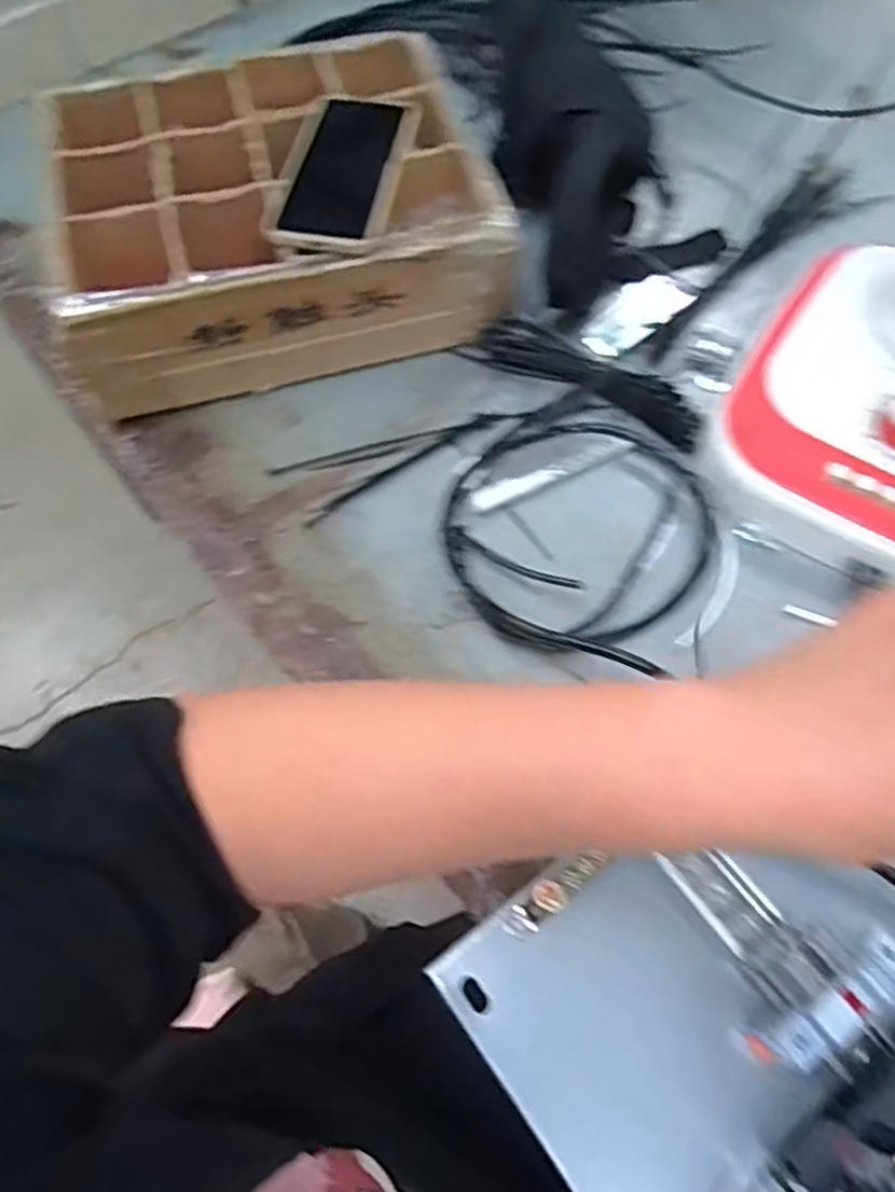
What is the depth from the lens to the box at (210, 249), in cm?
64.0
